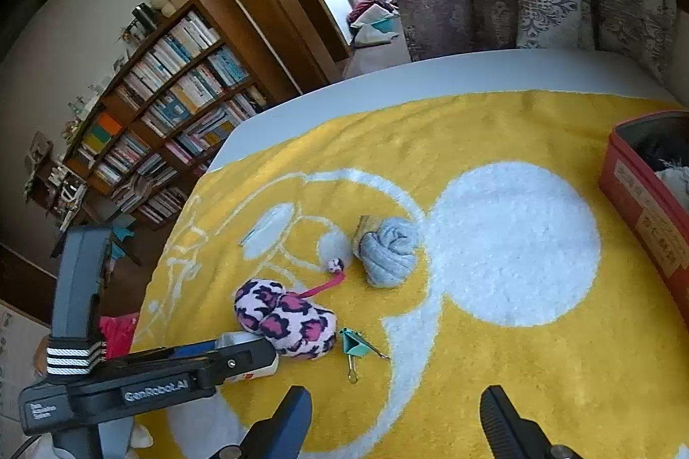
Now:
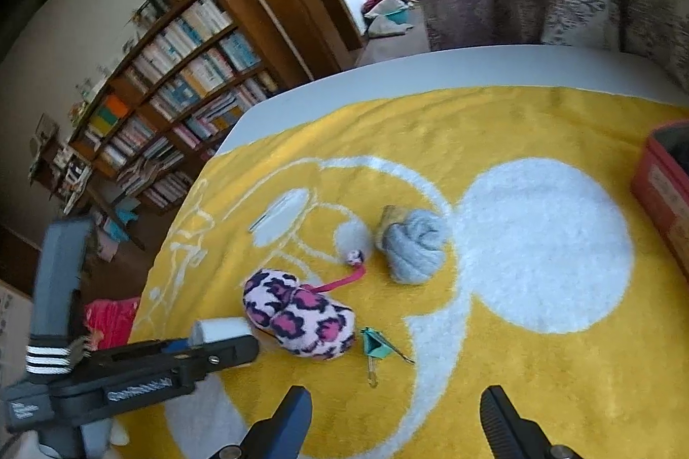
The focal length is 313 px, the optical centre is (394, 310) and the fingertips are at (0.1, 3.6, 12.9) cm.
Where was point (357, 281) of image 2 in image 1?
[337, 287]
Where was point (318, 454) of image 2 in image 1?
[308, 448]
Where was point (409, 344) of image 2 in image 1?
[386, 343]
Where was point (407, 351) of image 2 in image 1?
[383, 349]
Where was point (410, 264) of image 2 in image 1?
[383, 269]
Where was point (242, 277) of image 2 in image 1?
[234, 288]
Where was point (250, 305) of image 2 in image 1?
[241, 311]
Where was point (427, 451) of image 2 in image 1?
[405, 442]
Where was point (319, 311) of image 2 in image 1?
[303, 313]
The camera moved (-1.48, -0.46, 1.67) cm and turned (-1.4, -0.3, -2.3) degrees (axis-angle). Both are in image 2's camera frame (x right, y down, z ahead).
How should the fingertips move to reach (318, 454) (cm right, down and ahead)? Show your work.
In image 1: (308, 448)
Lens distortion: significant, but it mostly cancels in the depth
Corrected for the turn = (308, 448) rotated by (1.4, 0.3, 2.3) degrees = (305, 435)
Disparity in y = 435 − 454 = -19 px
Pixels from centre = 435 − 310 = 125 px
Depth = (focal length × move down − pixels from centre × move ahead) ÷ disparity = (313 × (-0.46) − 125 × 1.67) ÷ (-19) = (-143.98 − 208.75) ÷ (-19) = -352.73 ÷ (-19) = 18.6 cm
Right of the camera ≈ -5.0 cm
Down from the camera ≈ 9.5 cm
Offset = (right, down, depth) − fingertips = (-5.0, 9.5, 18.6) − (0.1, 3.6, 12.9) = (-5.1, 5.9, 5.7) cm
Is that point where the fingertips would close? no
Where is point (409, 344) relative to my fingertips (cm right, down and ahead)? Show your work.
In image 1: (386, 343)
Lens distortion: small
Corrected for the turn = (386, 343) rotated by (1.4, 0.3, 2.3) degrees = (386, 335)
Disparity in x = 386 − 409 = -23 px
Pixels from centre = 386 − 394 = -8 px
Depth = (focal length × move right − pixels from centre × move ahead) ÷ disparity = (313 × (-1.48) − (-8) × 1.67) ÷ (-23) = (-463.24 − (-13.36)) ÷ (-23) = -449.88 ÷ (-23) = 19.6 cm
Right of the camera = (x − centre x) × depth ÷ focal length = (409 − 394) × 19.6 ÷ 313 = 0.9 cm
Down from the camera = (y − centre y) × depth ÷ focal length = (344 − 310) × 19.6 ÷ 313 = 2.1 cm
Offset = (right, down, depth) − fingertips = (0.9, 2.1, 19.6) − (0.1, 3.6, 12.9) = (0.8, -1.5, 6.7) cm
Is that point where the fingertips would close? no
